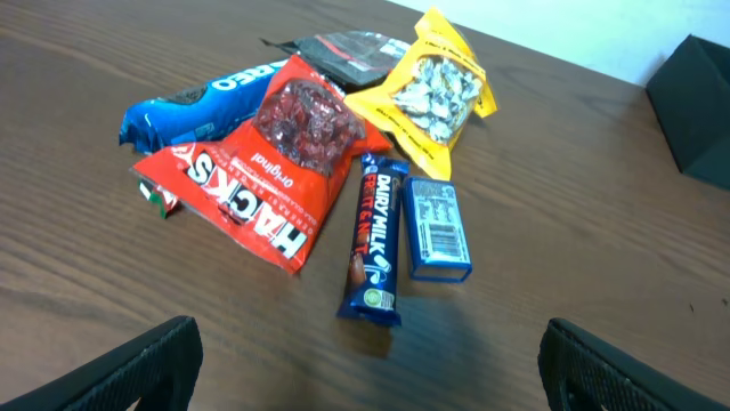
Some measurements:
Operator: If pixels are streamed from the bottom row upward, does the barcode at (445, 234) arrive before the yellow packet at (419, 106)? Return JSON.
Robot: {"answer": "yes"}
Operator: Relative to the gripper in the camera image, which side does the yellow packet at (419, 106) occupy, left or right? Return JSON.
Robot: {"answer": "right"}
